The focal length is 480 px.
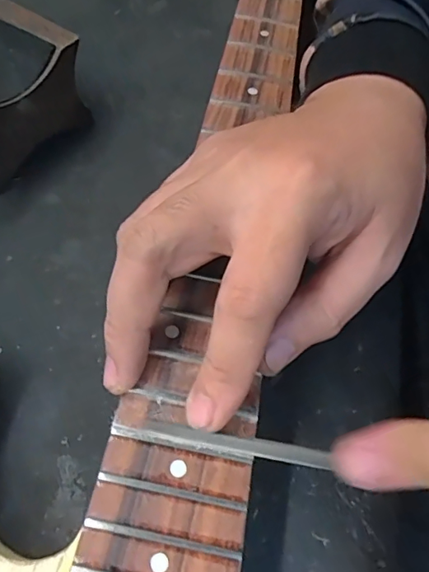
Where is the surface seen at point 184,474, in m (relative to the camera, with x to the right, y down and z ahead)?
(-0.011, 0.068, 0.173)

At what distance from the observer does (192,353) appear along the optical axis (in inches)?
7.78

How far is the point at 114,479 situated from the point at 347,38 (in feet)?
0.83

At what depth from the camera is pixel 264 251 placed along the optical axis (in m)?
0.17

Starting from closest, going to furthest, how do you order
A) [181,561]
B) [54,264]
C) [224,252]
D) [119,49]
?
1. [181,561]
2. [224,252]
3. [54,264]
4. [119,49]

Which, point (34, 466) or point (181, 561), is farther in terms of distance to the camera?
point (34, 466)

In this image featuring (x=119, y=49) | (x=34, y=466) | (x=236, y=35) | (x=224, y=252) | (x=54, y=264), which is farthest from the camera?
(x=119, y=49)

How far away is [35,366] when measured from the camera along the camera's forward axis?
0.23 meters

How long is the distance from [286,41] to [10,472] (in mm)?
301

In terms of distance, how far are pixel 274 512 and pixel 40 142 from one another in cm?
24.0

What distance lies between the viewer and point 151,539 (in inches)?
6.35

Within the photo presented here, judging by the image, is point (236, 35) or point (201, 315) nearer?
point (201, 315)

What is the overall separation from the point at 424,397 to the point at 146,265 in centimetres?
24.6

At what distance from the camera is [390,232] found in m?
0.20

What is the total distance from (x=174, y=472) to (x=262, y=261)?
3.23 inches

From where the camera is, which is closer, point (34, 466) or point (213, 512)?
point (213, 512)

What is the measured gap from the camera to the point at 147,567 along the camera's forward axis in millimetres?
157

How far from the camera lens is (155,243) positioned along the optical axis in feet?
0.56

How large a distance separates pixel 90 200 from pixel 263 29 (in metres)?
0.16

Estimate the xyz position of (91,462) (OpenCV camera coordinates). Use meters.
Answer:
(-0.055, 0.079, 0.211)

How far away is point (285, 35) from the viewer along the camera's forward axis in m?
0.33

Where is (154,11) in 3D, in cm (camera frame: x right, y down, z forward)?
(-5.0, -22.4, 39.4)

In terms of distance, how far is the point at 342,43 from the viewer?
0.27 m
